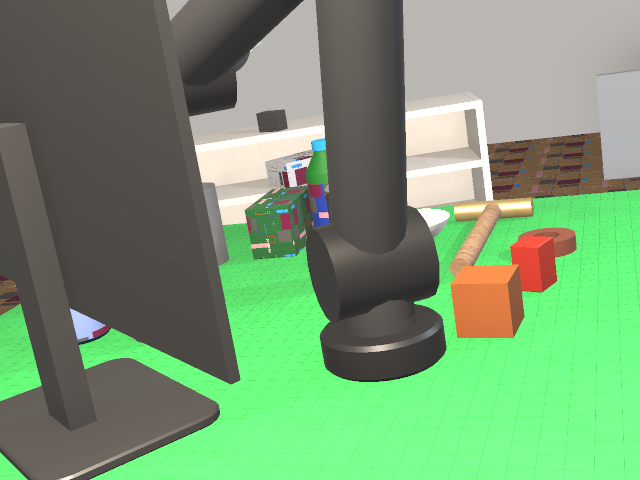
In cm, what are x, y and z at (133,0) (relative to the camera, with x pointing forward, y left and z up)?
(52.3, 10.9, 14.0)

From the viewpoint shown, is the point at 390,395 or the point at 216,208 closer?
the point at 390,395

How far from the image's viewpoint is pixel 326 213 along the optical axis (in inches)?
51.51

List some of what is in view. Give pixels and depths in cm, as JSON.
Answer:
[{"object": "box", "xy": [279, 222], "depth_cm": 126.3}]

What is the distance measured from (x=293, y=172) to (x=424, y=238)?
4.417 ft

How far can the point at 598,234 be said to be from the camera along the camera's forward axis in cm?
114.0

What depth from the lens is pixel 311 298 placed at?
1.076 m

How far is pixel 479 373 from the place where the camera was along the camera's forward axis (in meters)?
0.795

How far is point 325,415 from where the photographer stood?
76.3cm

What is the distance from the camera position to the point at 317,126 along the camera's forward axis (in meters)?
2.088

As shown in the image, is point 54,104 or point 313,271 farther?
point 313,271

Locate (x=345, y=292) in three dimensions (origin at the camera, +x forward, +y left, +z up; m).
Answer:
(0.790, -0.022, -0.046)

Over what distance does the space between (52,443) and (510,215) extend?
2.432ft

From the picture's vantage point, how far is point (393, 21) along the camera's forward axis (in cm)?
70.4

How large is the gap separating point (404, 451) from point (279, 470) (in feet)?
0.316

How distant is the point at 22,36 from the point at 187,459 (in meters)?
0.357

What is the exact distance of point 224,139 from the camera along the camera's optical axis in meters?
2.124

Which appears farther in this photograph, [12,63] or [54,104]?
[12,63]
